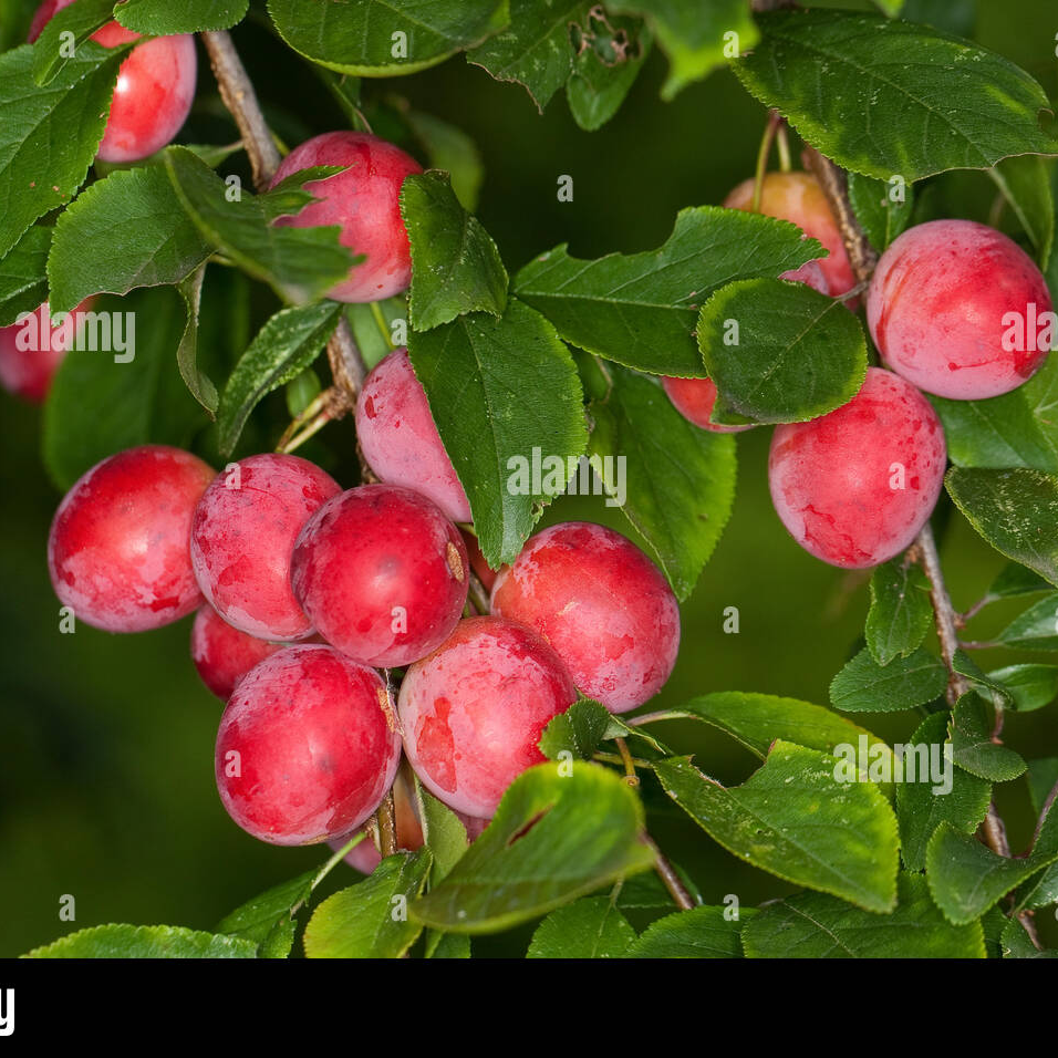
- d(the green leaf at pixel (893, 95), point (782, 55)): 0.9 inches
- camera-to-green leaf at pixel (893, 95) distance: 11.9 inches
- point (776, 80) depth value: 12.0 inches
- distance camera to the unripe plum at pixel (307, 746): 11.6 inches
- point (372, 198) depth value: 11.8 inches
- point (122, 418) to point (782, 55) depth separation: 3.7 inches
